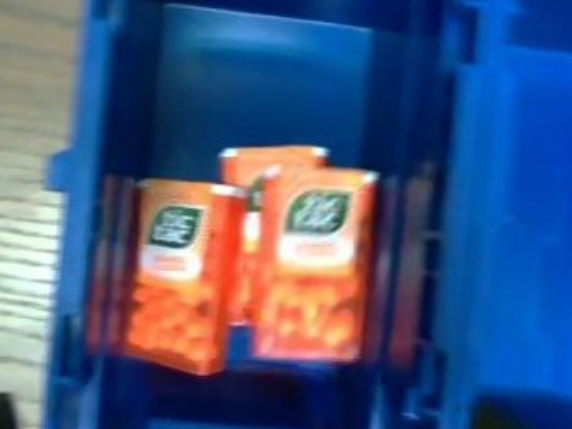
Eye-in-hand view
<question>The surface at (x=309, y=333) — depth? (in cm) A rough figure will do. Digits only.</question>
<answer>18</answer>
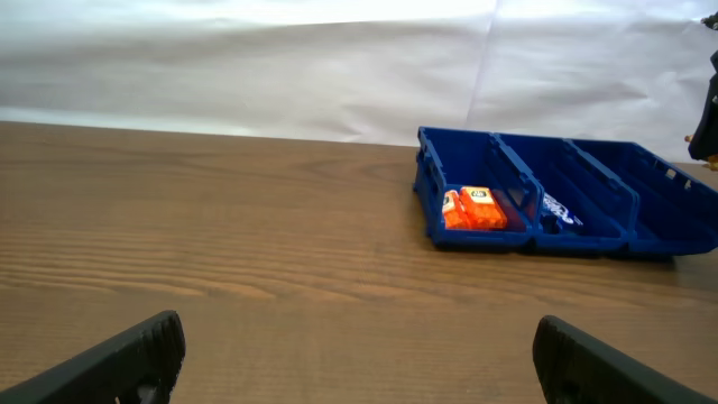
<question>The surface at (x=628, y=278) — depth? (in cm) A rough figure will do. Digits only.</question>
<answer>37</answer>
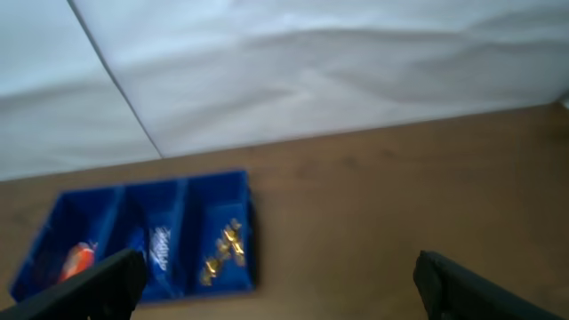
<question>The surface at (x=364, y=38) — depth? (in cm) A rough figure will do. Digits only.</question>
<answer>43</answer>
